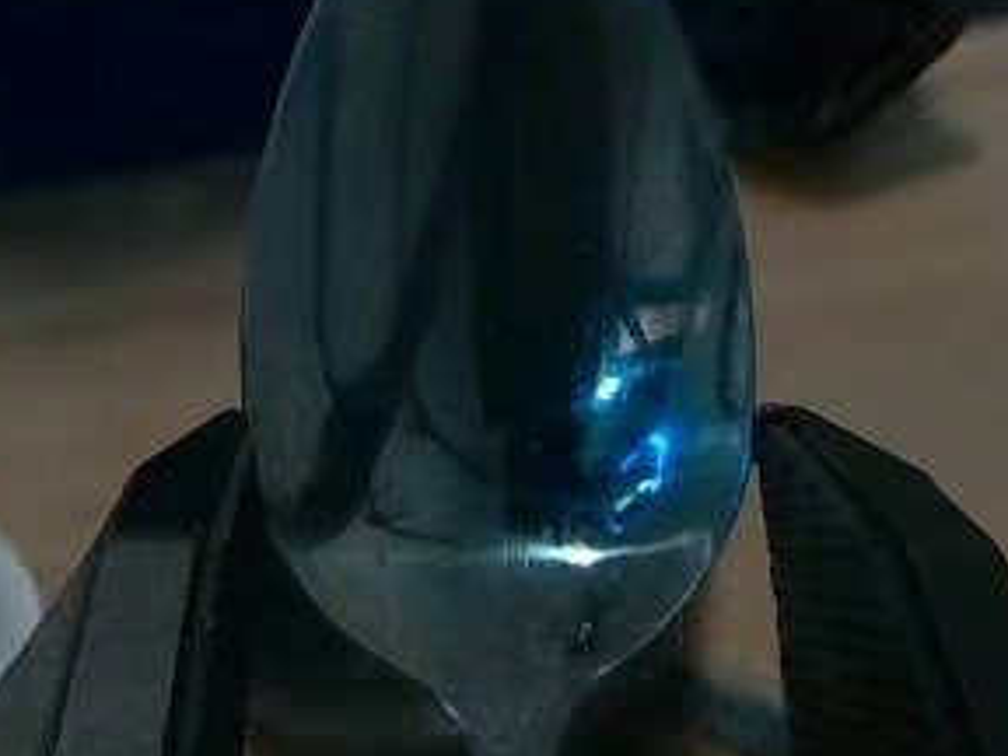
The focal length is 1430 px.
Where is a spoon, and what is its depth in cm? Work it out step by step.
Location: (453, 393)
Opposite edges: (260, 488), (743, 488)
Apparent size = 743 − 260 = 483 px
Real size ≈ 3.7 cm
Distance from the camera = focal length × real size / apparent size = 1430 × 3.7 / 483 = 11.0 cm
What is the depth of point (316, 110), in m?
0.11
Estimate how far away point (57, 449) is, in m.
0.38
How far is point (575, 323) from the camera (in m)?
0.11
